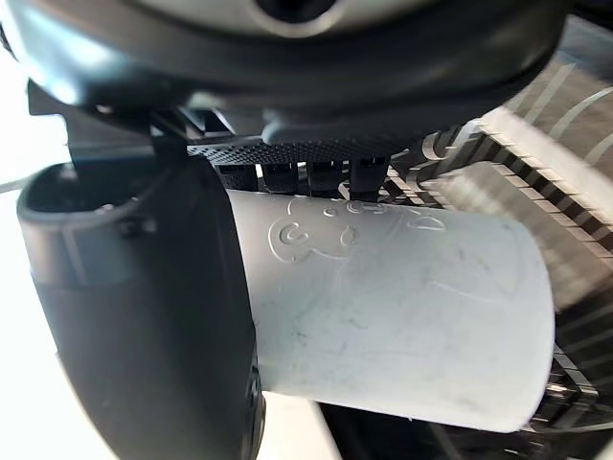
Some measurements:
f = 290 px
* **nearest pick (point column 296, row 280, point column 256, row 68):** point column 256, row 68
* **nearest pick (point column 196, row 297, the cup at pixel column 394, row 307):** point column 196, row 297
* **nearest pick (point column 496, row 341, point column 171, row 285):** point column 171, row 285
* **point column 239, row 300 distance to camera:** 0.062 m
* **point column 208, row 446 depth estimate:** 0.061 m
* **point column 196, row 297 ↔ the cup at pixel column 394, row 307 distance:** 0.047 m
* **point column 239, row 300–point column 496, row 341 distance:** 0.061 m
